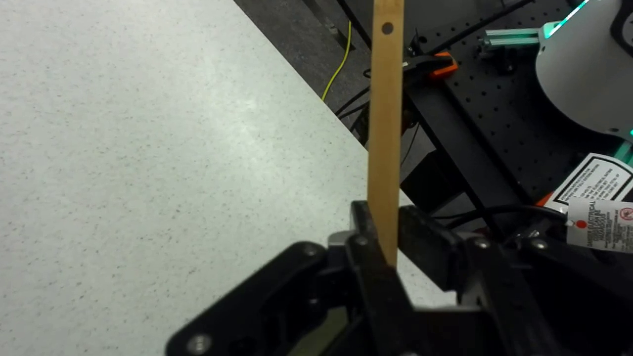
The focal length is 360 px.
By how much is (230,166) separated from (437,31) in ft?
1.119

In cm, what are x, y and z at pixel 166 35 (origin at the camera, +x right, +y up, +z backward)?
(-14.6, 13.9, -35.1)

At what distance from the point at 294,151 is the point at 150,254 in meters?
0.141

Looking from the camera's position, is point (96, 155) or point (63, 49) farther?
point (63, 49)

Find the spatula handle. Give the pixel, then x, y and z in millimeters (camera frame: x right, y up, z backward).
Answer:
(385, 113), at (30, 28, -158)

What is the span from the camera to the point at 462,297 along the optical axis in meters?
0.095

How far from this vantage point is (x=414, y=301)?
0.282 metres

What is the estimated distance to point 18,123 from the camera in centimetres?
29.7

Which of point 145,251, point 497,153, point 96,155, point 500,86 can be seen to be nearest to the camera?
point 145,251

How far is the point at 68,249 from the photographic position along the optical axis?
265mm

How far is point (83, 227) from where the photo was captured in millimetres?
272

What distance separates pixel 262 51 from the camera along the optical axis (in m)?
0.359

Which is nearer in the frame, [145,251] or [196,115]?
[145,251]

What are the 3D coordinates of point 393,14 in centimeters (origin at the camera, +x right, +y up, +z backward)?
(3.2, 6.9, -15.2)

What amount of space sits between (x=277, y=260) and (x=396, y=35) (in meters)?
0.105

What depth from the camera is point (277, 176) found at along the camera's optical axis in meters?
0.309

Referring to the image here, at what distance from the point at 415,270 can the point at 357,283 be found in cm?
5.1

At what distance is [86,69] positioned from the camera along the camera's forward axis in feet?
1.065
